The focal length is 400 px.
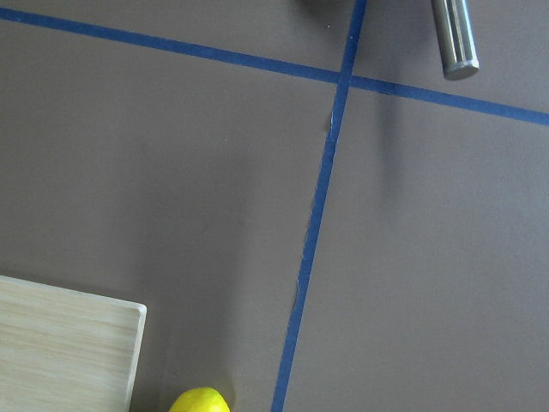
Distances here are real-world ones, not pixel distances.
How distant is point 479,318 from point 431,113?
7.24 inches

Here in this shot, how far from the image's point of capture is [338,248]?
0.346 metres

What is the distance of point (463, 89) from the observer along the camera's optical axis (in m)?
0.344

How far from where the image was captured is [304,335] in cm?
34.7

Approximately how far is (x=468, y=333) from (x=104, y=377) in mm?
318

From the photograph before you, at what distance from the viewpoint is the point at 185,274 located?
348 mm

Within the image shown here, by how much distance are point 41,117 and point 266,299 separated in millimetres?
255

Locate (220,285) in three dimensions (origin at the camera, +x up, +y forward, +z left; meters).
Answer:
(-0.071, 0.348, 0.049)

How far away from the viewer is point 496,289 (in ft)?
1.134

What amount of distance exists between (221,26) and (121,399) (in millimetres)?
335

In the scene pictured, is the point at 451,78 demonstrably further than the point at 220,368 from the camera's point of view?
No

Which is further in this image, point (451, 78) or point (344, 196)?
point (344, 196)

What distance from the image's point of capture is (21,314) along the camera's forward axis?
340mm

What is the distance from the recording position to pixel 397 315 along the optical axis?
347mm

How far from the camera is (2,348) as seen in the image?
1.113 ft

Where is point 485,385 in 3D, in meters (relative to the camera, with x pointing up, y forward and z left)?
(-0.159, 0.346, -0.184)

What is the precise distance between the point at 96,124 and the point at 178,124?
2.85 inches

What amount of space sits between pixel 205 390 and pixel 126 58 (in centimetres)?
29.4

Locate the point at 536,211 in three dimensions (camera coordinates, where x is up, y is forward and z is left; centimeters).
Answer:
(-0.6, 34.5, -22.7)

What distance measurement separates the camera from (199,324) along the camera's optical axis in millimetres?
348
